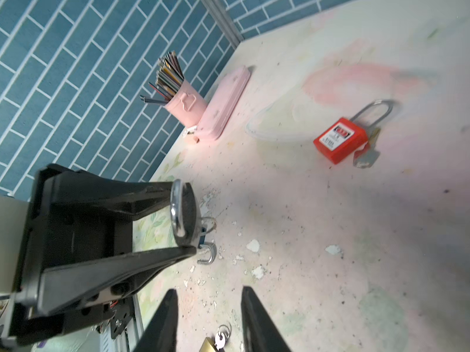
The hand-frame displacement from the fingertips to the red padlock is 17cm right, 3cm up and 18cm forward.
